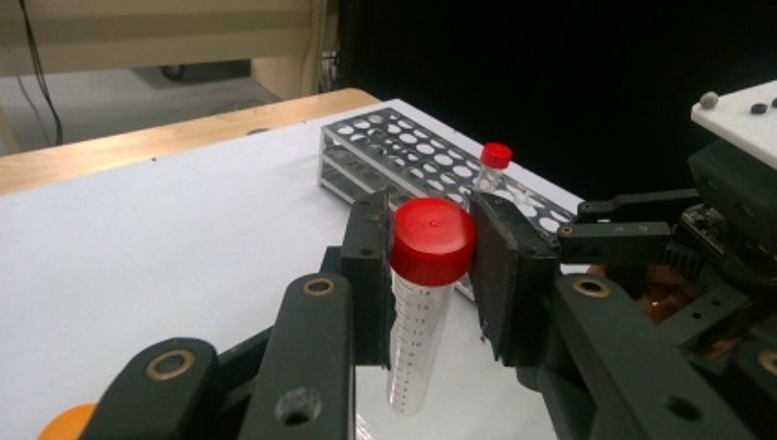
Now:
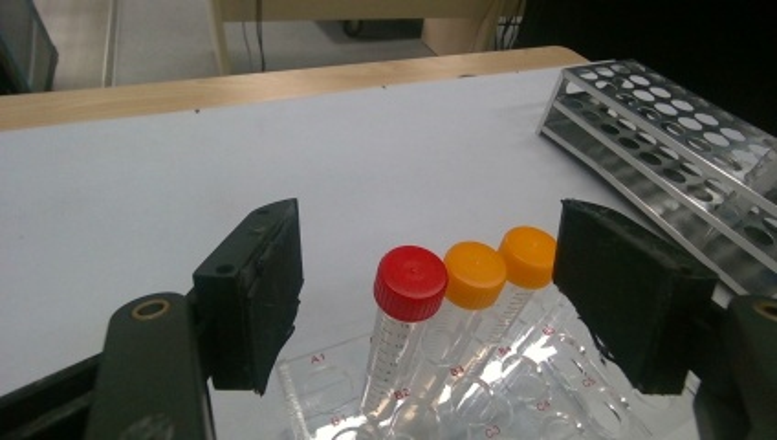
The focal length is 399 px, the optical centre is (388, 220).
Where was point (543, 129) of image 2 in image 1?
[321, 180]
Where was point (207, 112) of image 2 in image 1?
out of view
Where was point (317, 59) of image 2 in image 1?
[136, 108]
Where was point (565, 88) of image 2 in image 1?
[332, 142]
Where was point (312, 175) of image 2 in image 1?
[47, 283]
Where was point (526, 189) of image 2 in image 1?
[303, 247]
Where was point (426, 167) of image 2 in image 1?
[195, 245]
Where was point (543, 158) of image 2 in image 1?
[323, 210]
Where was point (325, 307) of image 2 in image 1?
out of view
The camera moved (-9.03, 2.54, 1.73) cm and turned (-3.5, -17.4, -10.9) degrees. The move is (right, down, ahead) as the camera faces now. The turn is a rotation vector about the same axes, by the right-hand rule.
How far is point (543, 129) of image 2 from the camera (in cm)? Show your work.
Match in image 1: (321, 180)
Lens distortion: small
Without the rotation = (321, 180) rotated by (3.5, 17.4, 10.9) degrees = (454, 155)
Disparity in x = 454 - 543 = -89 px
Pixels from centre = 454 - 388 = 66 px
Depth = (focal length * move right - pixels from centre * move ahead) / disparity = (399 * (-9.03) - 66 * 1.73) / (-89) = (-3602.97 - 114.18) / (-89) = -3717.15 / (-89) = 41.8 cm
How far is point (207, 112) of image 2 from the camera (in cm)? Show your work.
Match in image 1: out of view, so can't triangulate
Depth: about 37.9 cm
